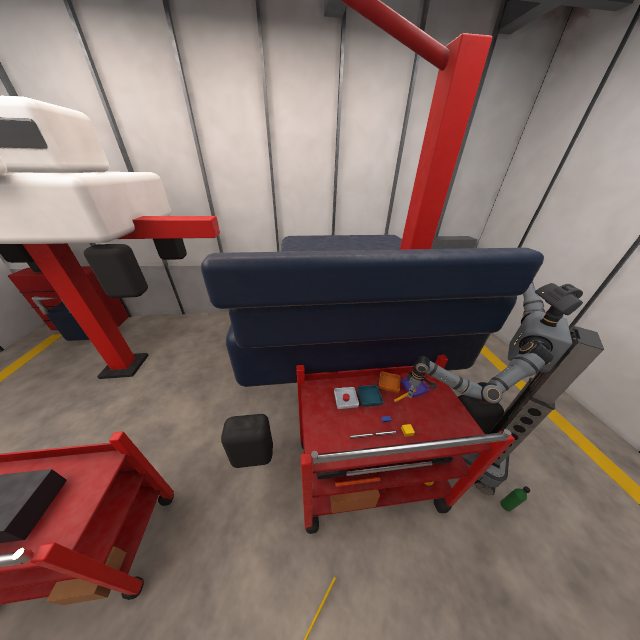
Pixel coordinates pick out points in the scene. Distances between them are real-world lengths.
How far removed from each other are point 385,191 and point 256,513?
3689 millimetres

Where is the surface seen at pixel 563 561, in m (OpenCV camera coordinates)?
(1.530, 1.517, 1.421)

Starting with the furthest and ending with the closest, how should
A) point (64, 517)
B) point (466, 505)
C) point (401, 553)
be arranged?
1. point (466, 505)
2. point (401, 553)
3. point (64, 517)

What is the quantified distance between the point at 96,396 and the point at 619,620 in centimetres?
420.6

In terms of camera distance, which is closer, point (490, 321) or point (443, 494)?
point (490, 321)

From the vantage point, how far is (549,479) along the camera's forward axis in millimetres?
1799

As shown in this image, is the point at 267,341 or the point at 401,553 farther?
the point at 401,553

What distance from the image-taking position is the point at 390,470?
1350 mm

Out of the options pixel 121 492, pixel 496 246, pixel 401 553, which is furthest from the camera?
pixel 496 246

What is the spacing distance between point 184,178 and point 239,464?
313.6 cm

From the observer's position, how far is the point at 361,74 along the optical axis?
2.413m

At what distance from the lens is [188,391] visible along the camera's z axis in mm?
2429

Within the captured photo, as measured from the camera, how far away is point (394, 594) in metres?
1.297

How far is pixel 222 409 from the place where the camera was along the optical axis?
7.408ft

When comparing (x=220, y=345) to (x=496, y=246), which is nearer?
(x=220, y=345)

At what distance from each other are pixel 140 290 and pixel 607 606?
3.614 m

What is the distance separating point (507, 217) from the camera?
309.7 cm

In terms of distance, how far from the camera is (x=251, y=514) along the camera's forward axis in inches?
62.30

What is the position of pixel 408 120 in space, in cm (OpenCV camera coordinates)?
(104.7, -236.1, 267.6)

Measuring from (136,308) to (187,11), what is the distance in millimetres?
3451

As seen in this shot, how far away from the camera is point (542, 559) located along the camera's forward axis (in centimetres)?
142.6

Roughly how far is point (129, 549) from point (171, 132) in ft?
11.840

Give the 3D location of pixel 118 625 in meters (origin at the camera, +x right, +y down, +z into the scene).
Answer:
(-1.062, 1.610, 1.192)
